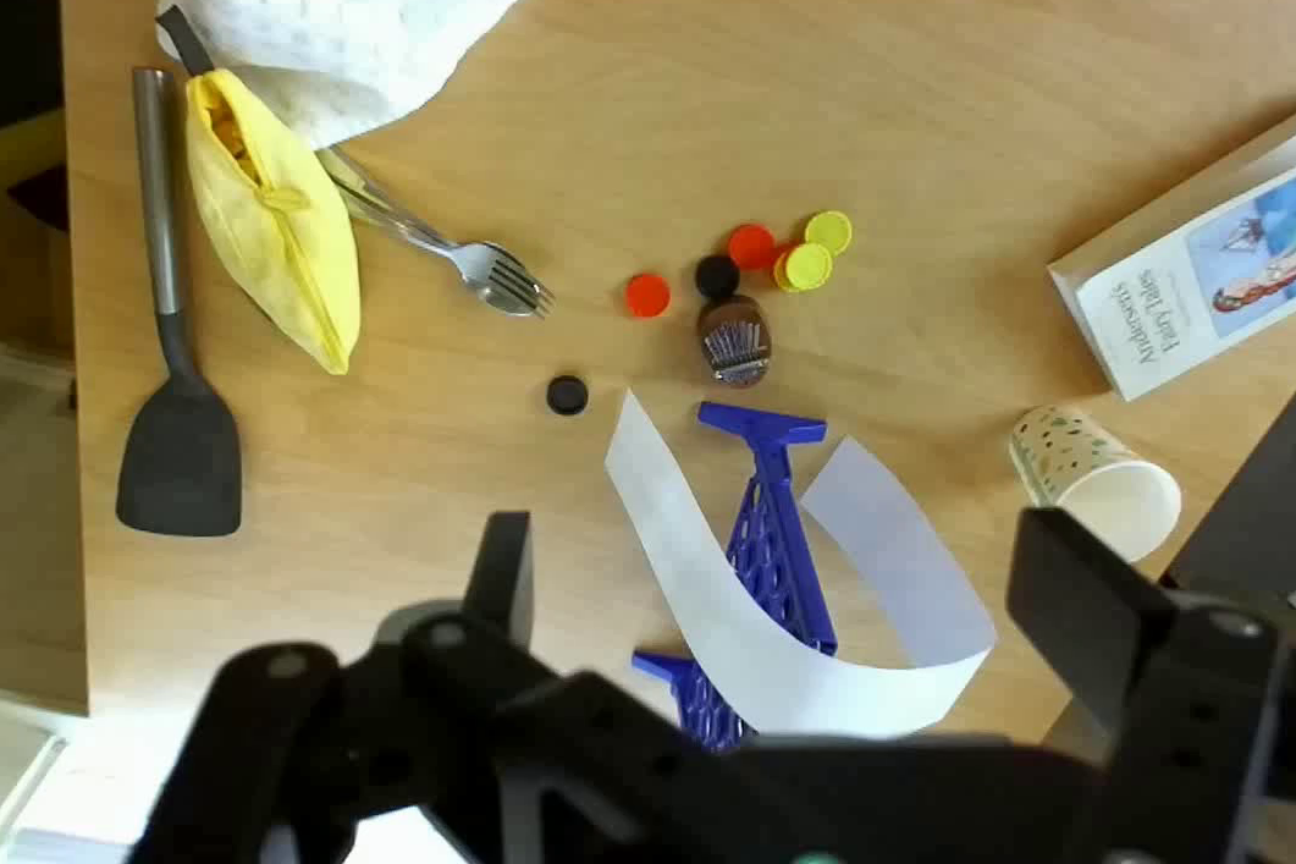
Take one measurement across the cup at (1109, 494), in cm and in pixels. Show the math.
Physical span ≈ 13.5 cm
Edge pixels: (1015, 424), (1168, 538)
Span in the image = √((1168 − 1015)² + (538 − 424)²) = 191 px
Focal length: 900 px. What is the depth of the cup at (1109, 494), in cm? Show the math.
Distance = focal length × physical span / span in the image = 900 × 13.5 / 191 = 63.6 cm
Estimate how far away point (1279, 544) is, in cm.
116.3
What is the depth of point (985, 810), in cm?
8.6
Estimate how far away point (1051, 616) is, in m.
0.147
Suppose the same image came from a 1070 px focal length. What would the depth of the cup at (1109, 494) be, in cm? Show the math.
Distance = focal length × physical span / span in the image = 1070 × 13.5 / 191 = 75.6 cm
